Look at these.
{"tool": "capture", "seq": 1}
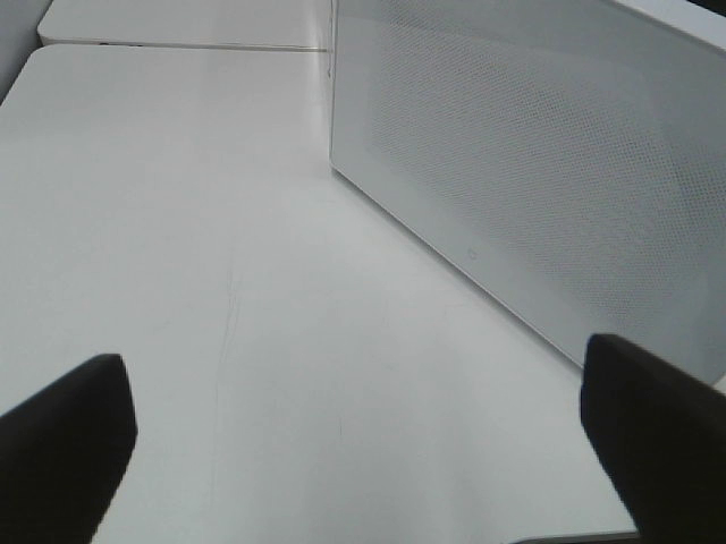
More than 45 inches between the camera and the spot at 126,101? No.
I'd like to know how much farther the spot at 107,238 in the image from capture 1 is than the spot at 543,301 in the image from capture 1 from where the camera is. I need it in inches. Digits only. 3.0
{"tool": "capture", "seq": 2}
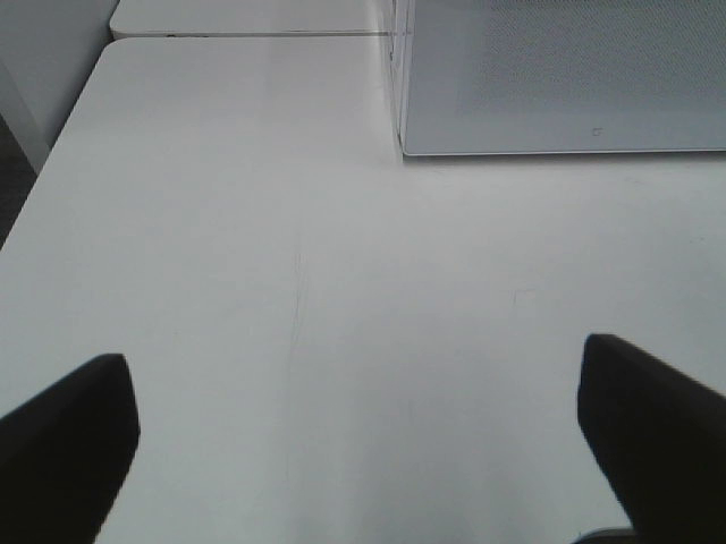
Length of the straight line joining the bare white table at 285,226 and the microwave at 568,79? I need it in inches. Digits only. 10.7
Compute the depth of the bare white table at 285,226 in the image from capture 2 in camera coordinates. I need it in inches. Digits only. 19.6
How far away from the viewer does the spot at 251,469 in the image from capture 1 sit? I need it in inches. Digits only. 14.2
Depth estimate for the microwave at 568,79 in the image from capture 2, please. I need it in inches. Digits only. 18.7
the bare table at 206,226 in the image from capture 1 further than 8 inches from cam Yes.
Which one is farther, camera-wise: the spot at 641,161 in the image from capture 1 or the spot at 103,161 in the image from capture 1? spot at 103,161 in the image from capture 1
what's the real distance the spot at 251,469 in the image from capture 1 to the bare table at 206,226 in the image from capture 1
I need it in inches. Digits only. 8.7
